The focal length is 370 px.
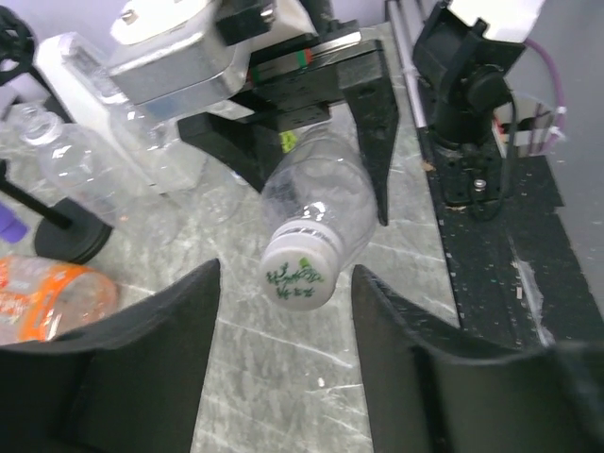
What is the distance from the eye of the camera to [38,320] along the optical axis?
0.360m

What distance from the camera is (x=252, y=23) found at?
4.47 inches

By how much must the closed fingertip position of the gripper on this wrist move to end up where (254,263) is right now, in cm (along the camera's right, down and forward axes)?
(-4.7, 2.2, 27.3)

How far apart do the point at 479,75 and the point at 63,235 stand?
51.5 cm

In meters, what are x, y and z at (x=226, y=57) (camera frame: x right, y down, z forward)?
(-0.024, -0.055, 0.117)

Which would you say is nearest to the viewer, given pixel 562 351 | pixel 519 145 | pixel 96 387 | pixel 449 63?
pixel 562 351

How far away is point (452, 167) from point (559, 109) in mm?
142

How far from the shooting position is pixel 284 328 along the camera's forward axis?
14.93 inches

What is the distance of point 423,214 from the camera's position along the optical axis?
1.327ft

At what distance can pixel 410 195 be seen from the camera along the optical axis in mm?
419

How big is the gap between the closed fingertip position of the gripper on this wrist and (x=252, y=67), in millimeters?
95

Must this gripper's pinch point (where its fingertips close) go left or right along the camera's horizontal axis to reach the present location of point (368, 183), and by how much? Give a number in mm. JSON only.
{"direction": "right", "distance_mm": 40}

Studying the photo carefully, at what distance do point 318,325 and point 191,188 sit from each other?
24.9 cm

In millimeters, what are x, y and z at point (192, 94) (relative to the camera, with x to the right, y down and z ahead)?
(-37, -46, 126)

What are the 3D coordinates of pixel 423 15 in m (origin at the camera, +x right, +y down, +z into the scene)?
(0.187, -0.325, 0.557)

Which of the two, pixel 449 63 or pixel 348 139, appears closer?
pixel 348 139

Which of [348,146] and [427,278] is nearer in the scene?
[348,146]

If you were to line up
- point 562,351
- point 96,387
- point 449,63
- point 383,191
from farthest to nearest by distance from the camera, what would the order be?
point 449,63 > point 383,191 > point 96,387 > point 562,351

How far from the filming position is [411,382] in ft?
0.222

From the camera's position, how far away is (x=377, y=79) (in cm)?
15.3

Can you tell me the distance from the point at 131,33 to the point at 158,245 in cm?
37.6

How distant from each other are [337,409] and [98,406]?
0.312 m

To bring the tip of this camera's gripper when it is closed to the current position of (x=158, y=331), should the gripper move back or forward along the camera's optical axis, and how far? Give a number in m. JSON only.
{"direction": "back", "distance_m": 0.064}

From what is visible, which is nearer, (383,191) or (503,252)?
(383,191)

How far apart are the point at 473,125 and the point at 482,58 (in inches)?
3.62

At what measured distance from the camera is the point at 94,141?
0.333 meters

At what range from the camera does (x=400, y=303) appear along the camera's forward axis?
0.102m
